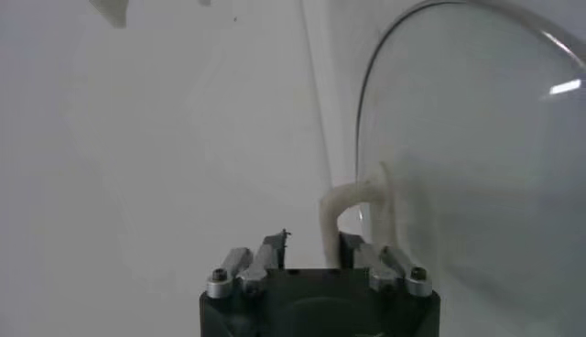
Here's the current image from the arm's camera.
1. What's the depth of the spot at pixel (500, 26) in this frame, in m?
About 0.127 m.
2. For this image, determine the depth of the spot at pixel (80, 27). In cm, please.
It's about 51.4 cm away.
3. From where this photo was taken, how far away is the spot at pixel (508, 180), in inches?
Roughly 5.4 in.
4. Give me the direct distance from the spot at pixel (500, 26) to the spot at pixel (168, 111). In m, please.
Somewhere around 0.505 m.
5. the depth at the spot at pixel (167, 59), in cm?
I'd estimate 52.5 cm.
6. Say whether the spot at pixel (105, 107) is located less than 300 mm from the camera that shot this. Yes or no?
No.
